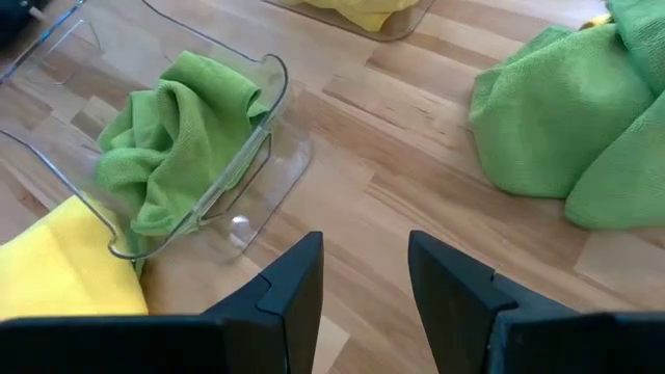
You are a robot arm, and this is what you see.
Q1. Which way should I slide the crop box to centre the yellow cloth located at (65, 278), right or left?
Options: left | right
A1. left

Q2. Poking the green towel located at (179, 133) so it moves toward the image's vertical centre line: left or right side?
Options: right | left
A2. left

